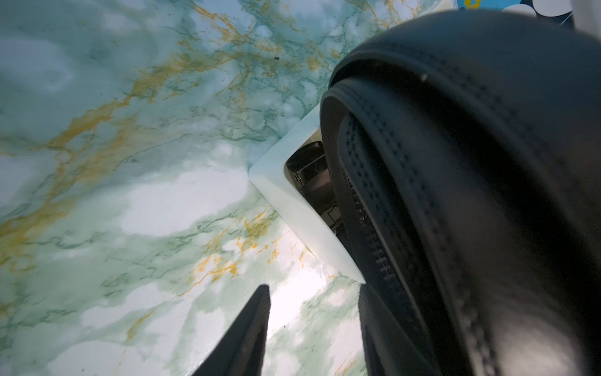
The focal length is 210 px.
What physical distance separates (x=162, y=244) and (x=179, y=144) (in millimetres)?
66

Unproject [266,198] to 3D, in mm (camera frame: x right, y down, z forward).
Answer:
(-38, 17, 184)

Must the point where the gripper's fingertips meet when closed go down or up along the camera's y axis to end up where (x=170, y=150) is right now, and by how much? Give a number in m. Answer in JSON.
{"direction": "up", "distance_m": 0.068}

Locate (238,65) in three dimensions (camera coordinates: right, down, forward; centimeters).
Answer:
(-6.1, -8.9, 17.8)

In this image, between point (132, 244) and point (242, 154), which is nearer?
point (132, 244)

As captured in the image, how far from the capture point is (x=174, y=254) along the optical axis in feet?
0.486

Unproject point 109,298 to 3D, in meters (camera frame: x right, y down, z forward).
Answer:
(-0.123, 0.069, 0.129)

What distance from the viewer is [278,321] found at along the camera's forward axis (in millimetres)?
190

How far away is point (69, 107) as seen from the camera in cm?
12.3

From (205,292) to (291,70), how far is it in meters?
0.196

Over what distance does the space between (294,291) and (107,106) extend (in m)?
0.195

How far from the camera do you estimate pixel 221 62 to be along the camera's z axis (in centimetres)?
17.1

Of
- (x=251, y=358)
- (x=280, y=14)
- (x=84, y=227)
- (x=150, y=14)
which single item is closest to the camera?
(x=251, y=358)

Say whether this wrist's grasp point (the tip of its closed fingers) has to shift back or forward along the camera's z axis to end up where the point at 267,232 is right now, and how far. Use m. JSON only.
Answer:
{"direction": "forward", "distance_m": 0.092}

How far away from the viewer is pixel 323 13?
0.233 m

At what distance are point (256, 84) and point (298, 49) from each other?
61 mm

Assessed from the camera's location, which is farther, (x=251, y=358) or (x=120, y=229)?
(x=120, y=229)

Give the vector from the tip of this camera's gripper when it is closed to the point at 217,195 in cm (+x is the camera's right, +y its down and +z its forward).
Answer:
(-7.2, -3.8, 7.0)

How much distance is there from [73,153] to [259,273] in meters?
0.144

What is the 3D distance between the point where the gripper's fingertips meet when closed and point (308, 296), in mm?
129

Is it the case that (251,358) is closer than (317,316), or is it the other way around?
(251,358)

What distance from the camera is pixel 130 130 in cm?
13.7

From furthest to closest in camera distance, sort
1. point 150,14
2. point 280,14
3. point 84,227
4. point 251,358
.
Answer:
point 280,14 → point 150,14 → point 84,227 → point 251,358

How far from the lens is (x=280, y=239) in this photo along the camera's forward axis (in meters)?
0.194

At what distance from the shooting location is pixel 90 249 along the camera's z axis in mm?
125

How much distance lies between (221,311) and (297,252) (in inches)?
2.99

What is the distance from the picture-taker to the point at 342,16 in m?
0.248
